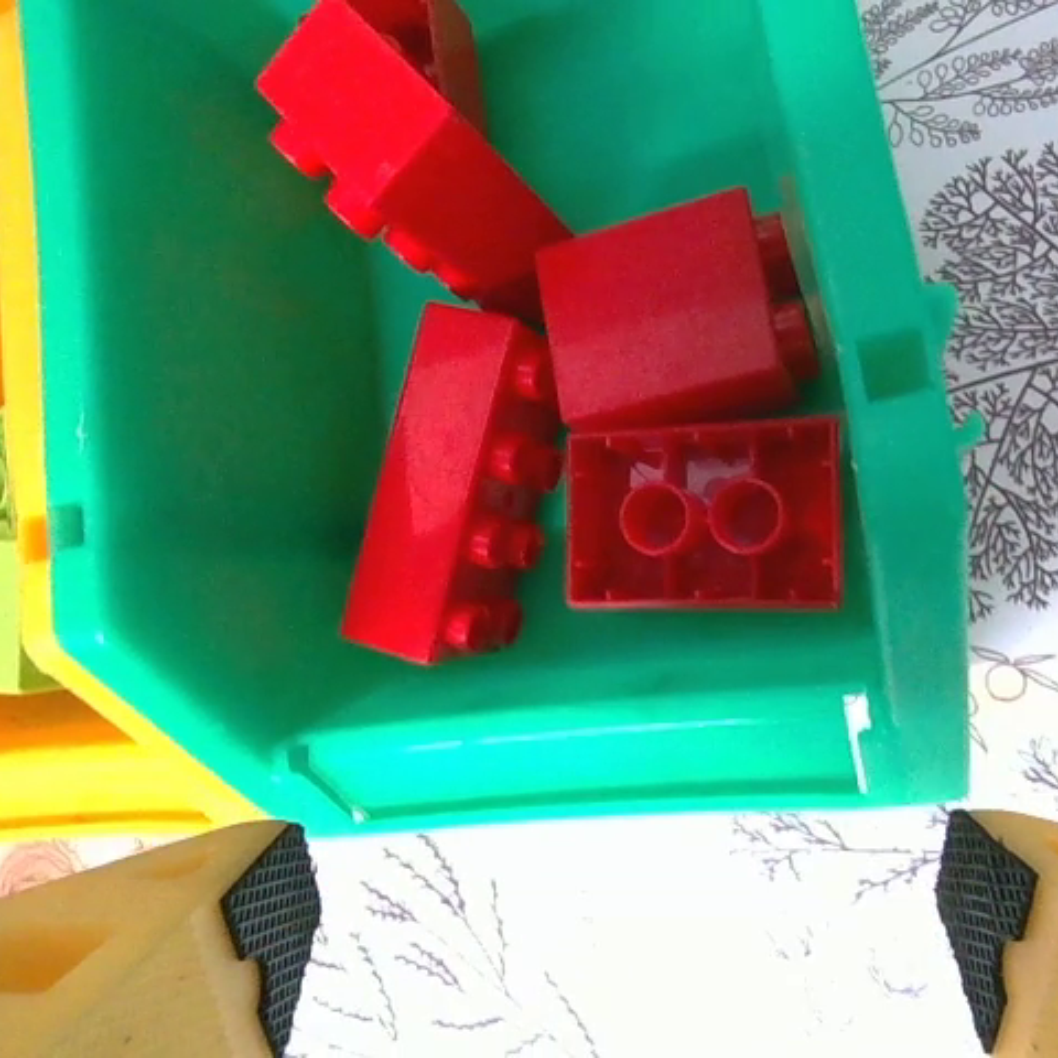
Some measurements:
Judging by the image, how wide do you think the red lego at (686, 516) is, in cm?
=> 3.1 cm
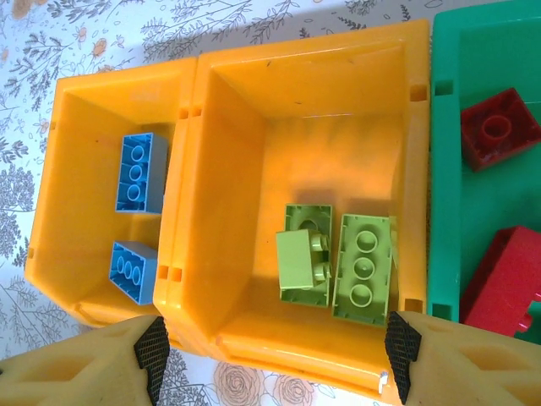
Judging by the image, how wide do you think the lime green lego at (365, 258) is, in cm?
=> 3.1 cm
